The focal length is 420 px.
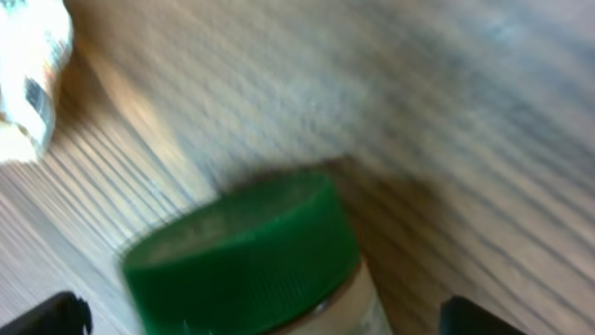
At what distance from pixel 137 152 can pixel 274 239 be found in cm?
8.6

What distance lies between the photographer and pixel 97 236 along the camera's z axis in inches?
6.86

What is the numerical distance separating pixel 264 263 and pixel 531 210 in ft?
0.306

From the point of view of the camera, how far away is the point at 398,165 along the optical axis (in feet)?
0.476

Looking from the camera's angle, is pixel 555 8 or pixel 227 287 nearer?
pixel 227 287

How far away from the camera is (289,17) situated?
0.464 feet

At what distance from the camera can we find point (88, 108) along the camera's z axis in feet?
0.533

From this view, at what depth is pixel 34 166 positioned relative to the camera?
173 mm

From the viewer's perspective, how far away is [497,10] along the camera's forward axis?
5.13 inches

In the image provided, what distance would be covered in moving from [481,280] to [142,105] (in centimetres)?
13.9

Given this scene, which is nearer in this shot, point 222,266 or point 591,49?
point 222,266

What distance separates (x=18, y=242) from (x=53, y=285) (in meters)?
0.025

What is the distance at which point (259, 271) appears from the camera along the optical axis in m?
0.101

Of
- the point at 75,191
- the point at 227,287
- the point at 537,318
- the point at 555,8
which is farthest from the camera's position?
the point at 75,191

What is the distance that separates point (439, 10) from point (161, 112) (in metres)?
0.103

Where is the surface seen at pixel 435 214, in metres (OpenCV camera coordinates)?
(0.047, 0.016, 0.146)

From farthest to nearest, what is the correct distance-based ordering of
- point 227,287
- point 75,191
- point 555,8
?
1. point 75,191
2. point 555,8
3. point 227,287

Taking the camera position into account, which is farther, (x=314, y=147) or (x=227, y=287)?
(x=314, y=147)

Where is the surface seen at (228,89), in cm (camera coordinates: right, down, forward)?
(-2.5, -2.8, 15.0)

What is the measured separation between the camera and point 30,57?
0.452ft

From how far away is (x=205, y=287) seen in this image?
0.325ft

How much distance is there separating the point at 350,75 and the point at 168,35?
6.8 centimetres

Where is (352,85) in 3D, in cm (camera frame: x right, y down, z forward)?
(1.8, -2.8, 14.3)
